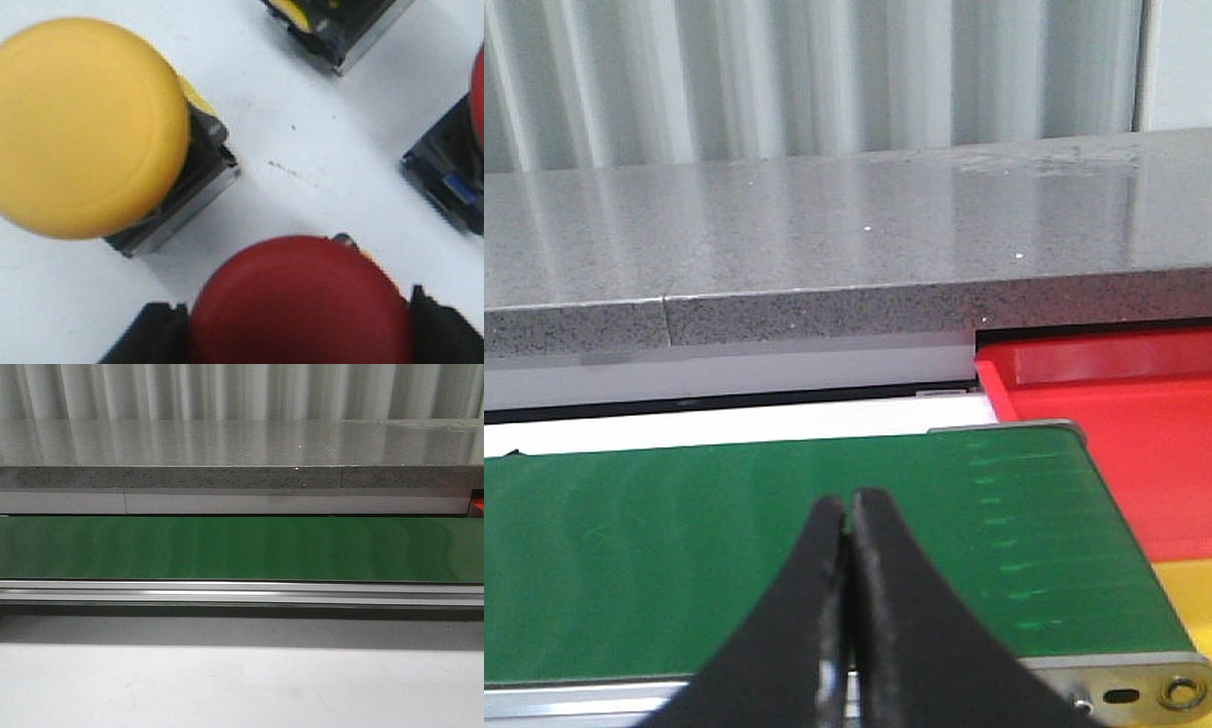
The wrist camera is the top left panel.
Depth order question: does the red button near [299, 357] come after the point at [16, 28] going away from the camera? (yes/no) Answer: No
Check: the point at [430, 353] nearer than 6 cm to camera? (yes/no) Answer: No
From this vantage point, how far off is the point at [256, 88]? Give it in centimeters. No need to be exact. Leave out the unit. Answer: 19
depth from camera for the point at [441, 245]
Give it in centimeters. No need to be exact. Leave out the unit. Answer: 18
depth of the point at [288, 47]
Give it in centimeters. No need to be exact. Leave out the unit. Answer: 19
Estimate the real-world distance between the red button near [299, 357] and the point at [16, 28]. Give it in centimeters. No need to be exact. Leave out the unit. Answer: 14
